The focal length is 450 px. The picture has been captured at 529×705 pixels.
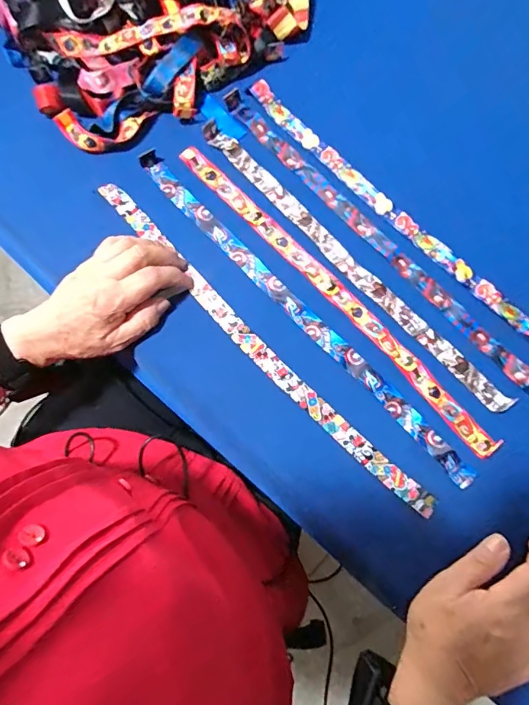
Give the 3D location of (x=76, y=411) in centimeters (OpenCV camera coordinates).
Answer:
(-21.8, 6.8, 51.6)

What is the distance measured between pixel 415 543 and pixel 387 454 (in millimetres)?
82

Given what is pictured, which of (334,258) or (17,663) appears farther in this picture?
(334,258)

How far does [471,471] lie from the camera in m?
0.407

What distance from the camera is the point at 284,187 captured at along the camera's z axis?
0.475 meters

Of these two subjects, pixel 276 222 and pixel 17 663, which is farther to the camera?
pixel 276 222

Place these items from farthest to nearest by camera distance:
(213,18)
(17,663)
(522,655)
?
(213,18), (522,655), (17,663)

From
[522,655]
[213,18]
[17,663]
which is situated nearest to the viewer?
[17,663]

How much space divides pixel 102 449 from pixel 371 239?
0.351 m

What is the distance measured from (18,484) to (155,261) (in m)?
0.233

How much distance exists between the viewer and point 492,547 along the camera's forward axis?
380 millimetres

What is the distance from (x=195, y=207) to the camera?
47.0cm

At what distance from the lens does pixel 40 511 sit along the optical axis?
9.82 inches

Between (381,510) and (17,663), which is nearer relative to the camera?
(17,663)

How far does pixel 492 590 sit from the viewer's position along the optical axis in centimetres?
36.2

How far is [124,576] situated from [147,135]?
431mm

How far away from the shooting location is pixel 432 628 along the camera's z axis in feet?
1.170

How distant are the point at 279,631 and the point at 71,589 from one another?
0.943ft

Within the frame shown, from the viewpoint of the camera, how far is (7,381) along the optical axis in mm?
414

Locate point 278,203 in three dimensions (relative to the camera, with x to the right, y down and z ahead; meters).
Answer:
(0.015, -0.157, 0.470)

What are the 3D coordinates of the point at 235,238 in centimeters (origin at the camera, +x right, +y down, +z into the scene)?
(-3.0, -11.9, 46.1)

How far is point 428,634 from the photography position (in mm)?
356

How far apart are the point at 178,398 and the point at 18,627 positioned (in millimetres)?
285
